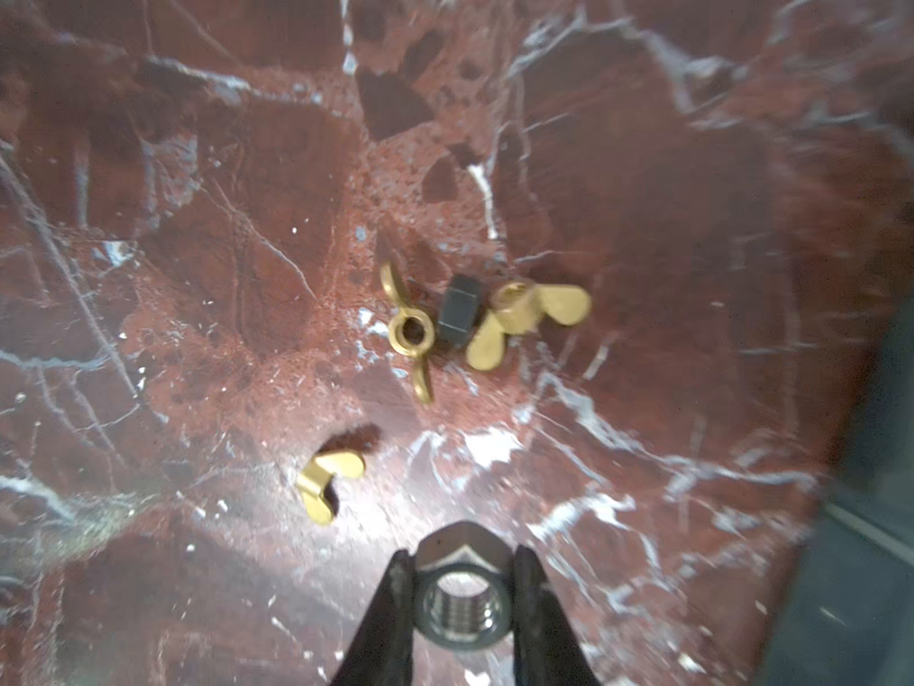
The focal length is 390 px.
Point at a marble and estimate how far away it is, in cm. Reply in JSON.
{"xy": [184, 163], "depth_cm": 15.5}
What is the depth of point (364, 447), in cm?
16.1
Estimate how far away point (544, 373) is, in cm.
15.3
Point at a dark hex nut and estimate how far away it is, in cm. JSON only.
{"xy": [462, 298], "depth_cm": 13.2}
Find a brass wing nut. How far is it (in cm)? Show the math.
Pixel: (519, 303)
Edges: (471, 341), (573, 285)
Apparent span = sqrt((573 - 471)**2 + (341 - 285)**2) = 116 px
Actual span ~ 4.2 cm
Distance from the camera = focal length * actual span / apparent span = 390 * 4.2 / 116 = 14.1 cm
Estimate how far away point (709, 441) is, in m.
0.15
